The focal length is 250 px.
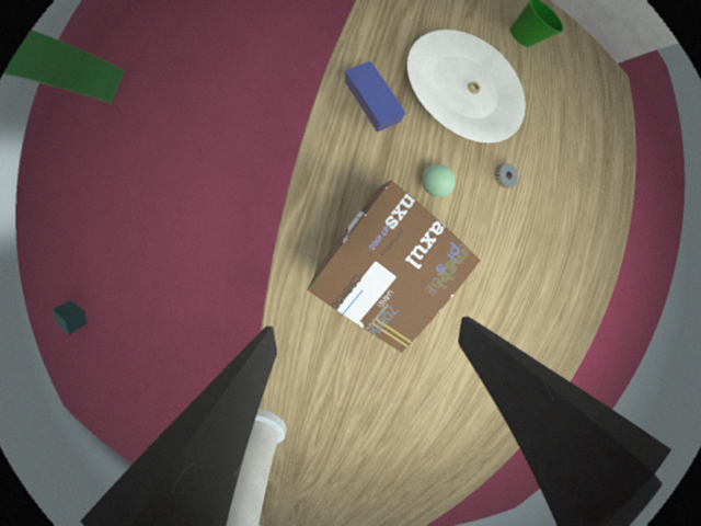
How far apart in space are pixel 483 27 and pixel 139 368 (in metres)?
2.42

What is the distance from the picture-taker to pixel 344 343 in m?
0.34

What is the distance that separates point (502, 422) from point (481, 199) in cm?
48.5

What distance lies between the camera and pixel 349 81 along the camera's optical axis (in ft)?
0.77

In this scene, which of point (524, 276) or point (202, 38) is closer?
point (524, 276)

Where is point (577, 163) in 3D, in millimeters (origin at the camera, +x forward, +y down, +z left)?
(274, -173, -398)

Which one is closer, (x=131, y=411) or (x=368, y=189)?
(x=368, y=189)

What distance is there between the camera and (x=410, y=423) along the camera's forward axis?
38.0 centimetres

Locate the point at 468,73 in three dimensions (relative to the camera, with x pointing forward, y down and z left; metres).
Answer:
(0.245, -0.264, -0.165)

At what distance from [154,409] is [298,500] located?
187.2 cm

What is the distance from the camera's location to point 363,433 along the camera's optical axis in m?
0.38

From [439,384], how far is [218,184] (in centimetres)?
116.2

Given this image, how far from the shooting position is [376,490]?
1.475 feet

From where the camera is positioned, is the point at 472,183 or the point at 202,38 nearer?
the point at 472,183

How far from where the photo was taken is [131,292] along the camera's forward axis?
1128 millimetres

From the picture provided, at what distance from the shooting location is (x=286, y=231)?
298 millimetres

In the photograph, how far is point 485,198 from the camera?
291mm
